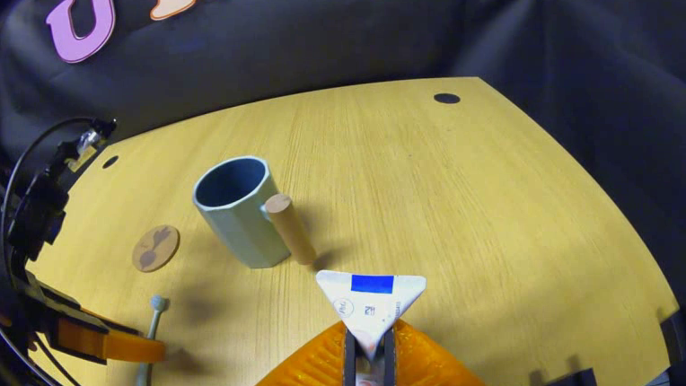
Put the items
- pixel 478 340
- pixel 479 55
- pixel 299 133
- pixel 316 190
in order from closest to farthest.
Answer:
pixel 478 340
pixel 316 190
pixel 299 133
pixel 479 55

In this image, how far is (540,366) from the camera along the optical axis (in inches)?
5.82

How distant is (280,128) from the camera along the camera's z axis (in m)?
0.510

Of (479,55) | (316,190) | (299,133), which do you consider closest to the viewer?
(316,190)

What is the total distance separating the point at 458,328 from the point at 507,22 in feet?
2.644

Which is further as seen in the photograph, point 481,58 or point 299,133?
point 481,58

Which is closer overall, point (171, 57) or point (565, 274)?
point (565, 274)

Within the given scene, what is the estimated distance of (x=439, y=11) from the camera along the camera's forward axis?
20.71 inches

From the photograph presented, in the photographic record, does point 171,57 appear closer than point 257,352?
No

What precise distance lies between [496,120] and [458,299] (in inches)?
14.73

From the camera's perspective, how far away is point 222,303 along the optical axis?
0.805ft

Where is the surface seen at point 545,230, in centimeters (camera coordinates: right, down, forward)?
(21.4, 4.3, 25.0)

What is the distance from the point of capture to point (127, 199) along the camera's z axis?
420mm

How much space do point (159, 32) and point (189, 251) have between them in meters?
0.565

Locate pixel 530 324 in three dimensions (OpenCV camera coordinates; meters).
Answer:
(0.153, 0.124, 0.180)

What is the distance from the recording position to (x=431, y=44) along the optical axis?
59.2 centimetres

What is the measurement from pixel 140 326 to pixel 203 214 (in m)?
0.183

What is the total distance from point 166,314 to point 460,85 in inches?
27.77

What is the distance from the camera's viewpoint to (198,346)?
210 millimetres

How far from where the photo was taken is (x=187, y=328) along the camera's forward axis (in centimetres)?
22.5

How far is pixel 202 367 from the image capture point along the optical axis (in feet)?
0.631

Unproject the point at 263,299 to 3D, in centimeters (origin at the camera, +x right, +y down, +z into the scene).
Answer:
(-7.6, 11.1, 24.6)

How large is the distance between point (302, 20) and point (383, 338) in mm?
659
